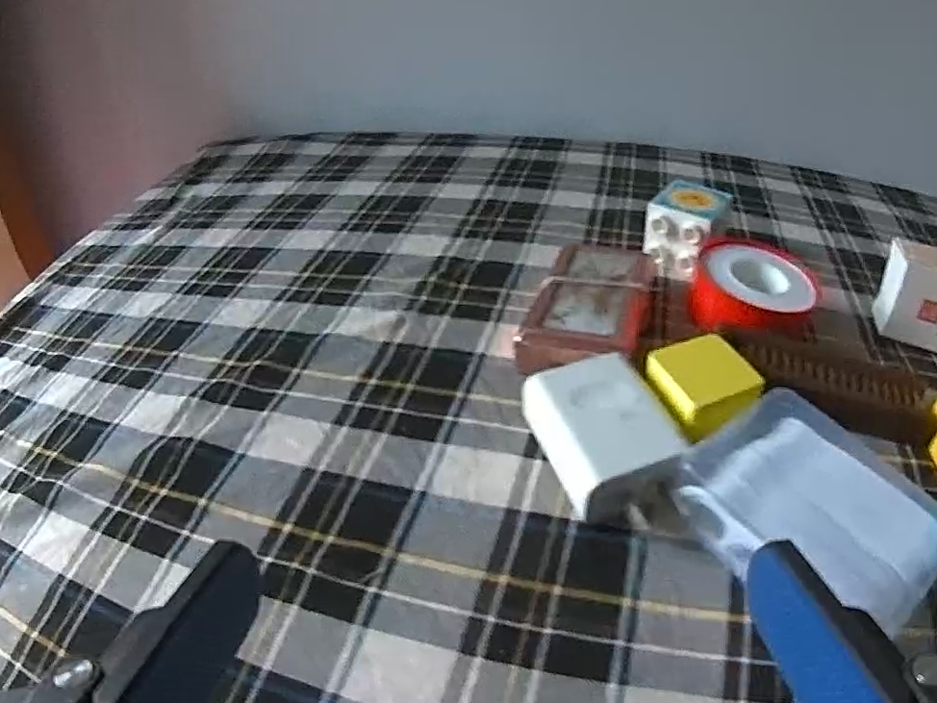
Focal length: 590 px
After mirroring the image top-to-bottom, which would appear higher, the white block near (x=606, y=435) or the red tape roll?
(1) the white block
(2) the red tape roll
(1)

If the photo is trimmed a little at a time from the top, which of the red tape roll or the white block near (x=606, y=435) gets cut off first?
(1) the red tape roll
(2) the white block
(1)

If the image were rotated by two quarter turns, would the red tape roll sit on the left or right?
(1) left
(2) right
(1)

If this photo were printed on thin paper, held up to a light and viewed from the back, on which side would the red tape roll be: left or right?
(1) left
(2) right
(1)

